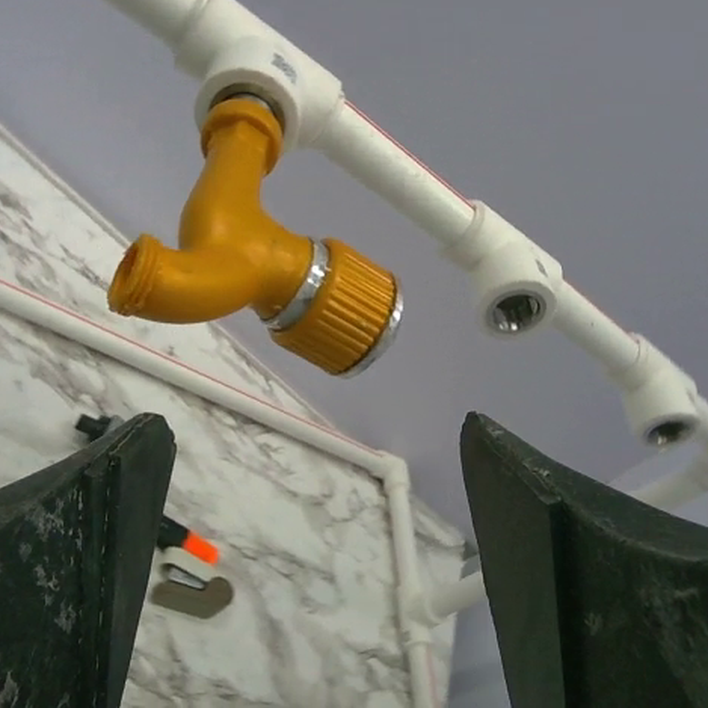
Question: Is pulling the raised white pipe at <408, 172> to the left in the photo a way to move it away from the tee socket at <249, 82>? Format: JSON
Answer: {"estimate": "no"}

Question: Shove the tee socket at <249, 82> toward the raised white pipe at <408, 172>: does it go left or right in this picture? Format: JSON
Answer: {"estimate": "right"}

